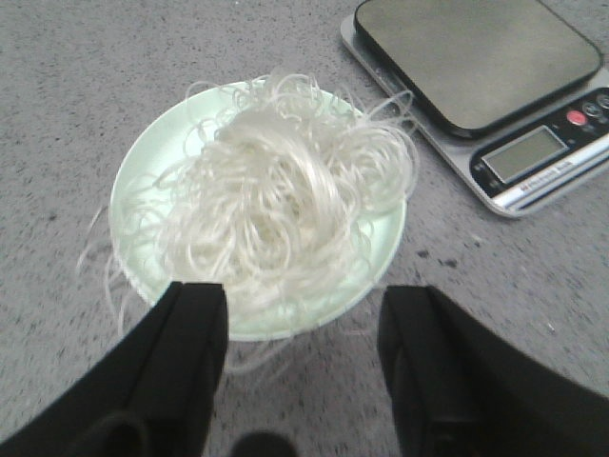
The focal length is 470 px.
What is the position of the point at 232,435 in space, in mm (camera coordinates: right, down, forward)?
(-38, 118, 243)

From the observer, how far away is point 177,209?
279mm

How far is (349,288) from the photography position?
265mm

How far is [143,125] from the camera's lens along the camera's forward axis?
0.34 metres

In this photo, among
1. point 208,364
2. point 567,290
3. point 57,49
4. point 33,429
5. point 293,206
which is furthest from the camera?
point 57,49

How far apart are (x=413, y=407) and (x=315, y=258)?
0.16 meters

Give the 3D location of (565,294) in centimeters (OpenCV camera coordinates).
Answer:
(15.5, 5.2, 27.9)

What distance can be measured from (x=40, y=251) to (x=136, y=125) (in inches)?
4.32

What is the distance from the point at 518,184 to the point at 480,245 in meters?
0.04

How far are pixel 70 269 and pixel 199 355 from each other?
0.24 metres

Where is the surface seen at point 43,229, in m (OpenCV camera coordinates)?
(-0.169, 0.014, 0.303)

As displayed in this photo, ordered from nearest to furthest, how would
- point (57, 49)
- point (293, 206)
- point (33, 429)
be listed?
point (33, 429) → point (293, 206) → point (57, 49)

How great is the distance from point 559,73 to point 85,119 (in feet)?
1.11

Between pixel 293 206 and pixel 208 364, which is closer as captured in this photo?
pixel 208 364

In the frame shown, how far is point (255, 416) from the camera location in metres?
0.25

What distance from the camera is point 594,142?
30.9cm

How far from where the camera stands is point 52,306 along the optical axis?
0.28 m

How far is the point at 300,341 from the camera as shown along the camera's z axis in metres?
0.27

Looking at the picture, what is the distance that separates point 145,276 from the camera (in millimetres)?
267

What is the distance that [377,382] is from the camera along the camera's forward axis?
25.6 cm

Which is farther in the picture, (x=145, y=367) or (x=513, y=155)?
(x=513, y=155)

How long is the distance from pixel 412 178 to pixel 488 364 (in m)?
0.25

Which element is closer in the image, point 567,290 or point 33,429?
point 33,429
